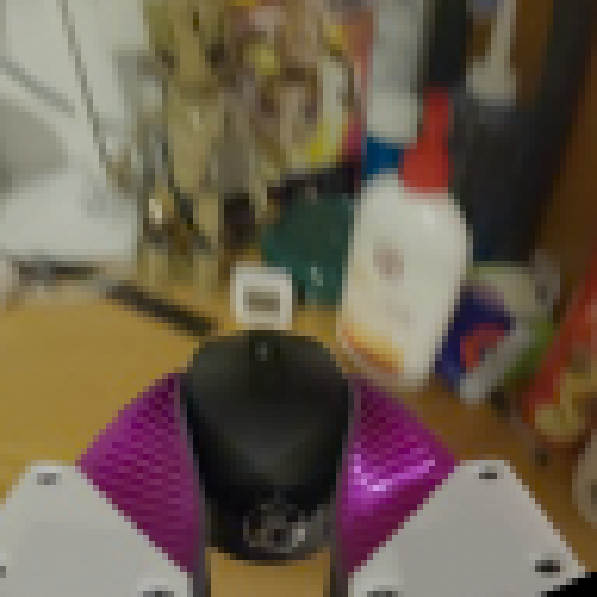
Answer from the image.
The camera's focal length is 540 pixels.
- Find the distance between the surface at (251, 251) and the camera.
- Roughly 48.0 centimeters
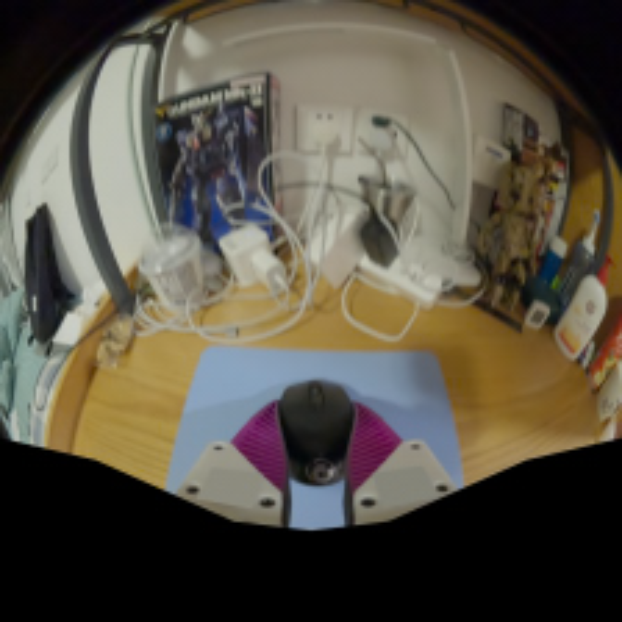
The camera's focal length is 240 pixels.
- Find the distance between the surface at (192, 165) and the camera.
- Roughly 27.9 centimeters
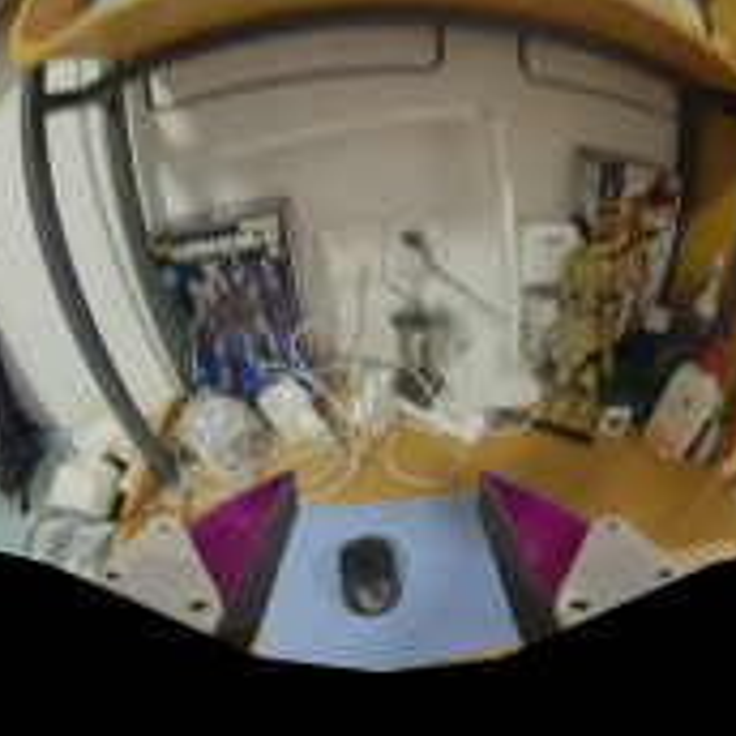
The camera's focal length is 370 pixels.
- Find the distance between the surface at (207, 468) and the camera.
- Roughly 48.8 centimeters
